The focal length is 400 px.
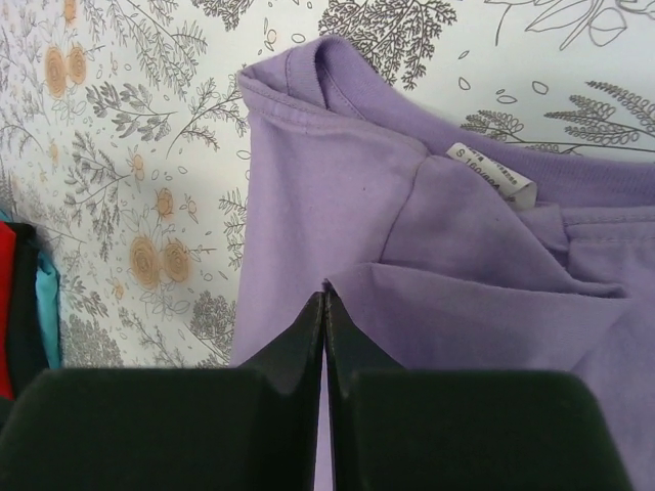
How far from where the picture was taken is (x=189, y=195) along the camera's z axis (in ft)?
0.800

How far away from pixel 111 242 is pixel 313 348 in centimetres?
27.9

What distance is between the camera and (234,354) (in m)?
0.208

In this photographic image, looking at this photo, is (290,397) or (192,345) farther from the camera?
(192,345)

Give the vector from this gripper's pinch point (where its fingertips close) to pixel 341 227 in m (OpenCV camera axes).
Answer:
(0.007, -0.028, 0.018)

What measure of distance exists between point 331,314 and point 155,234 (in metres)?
0.199

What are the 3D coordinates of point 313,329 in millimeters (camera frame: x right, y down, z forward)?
(-4, 21, 105)

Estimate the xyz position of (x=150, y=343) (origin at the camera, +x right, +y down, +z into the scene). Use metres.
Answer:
(-0.134, 0.071, 0.303)

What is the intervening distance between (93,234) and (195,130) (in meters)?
0.165

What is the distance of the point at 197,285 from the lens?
25.5cm

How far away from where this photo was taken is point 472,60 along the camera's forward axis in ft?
0.451

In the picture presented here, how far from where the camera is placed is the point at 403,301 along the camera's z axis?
0.480 feet

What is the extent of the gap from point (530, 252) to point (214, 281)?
0.180m

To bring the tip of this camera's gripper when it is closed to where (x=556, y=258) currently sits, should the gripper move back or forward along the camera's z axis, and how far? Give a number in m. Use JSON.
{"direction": "back", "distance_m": 0.030}

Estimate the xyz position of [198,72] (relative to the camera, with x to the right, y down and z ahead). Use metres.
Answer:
(-0.072, -0.099, 0.221)

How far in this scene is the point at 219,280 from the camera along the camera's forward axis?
0.789 ft

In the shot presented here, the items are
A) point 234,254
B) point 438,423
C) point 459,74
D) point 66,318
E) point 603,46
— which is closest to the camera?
point 438,423

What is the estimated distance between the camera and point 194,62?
0.222m

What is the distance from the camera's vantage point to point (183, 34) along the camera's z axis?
0.734 feet

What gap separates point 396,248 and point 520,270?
4.5 cm

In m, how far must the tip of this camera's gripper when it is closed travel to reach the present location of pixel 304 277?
0.034

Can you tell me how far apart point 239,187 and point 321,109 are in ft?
0.246

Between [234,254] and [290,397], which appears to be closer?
[290,397]

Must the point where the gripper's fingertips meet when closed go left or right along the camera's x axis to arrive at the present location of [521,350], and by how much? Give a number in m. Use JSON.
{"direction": "right", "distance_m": 0.062}

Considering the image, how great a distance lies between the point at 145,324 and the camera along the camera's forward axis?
0.303m

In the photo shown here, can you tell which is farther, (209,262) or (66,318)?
(66,318)

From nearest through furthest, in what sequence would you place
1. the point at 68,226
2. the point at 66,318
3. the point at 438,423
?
the point at 438,423
the point at 68,226
the point at 66,318
